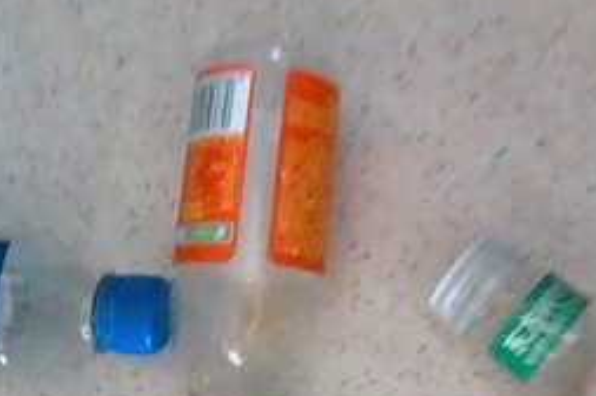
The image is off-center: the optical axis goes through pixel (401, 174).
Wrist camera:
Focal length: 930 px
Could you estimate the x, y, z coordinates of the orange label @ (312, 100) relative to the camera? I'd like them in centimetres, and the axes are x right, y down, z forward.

-3.4, -2.8, 35.0

